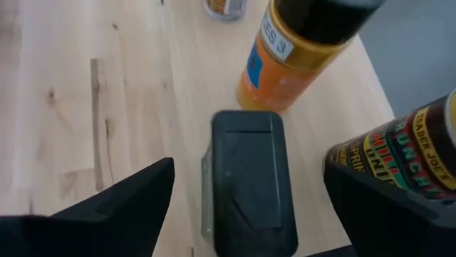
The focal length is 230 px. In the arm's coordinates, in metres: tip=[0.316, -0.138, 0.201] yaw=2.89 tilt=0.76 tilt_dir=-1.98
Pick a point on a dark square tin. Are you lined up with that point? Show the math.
Dark square tin: pixel (249, 171)
Spot straight below the gripper: (251, 169)
Offset right in the picture ≈ -0.006 m
Offset up in the picture ≈ -0.005 m
Picture right, in the arm's axes = (cos(yaw), sin(yaw)) = (cos(2.89), sin(2.89)) = (-0.969, 0.249)
Picture up, in the arm's axes = (-sin(yaw), cos(yaw)) = (-0.249, -0.969)
Move = offset right * picture right + offset up * picture up = -0.006 * (-0.969, 0.249) + (-0.005) * (-0.249, -0.969) = (0.007, 0.003) m
Goal = tip + move = (0.316, -0.138) + (0.007, 0.003) = (0.323, -0.135) m
Length of the move = sqrt(0.007^2 + 0.003^2) = 0.008 m
Lined up (within 0.02 m)? 0.008 < 0.02, so yes
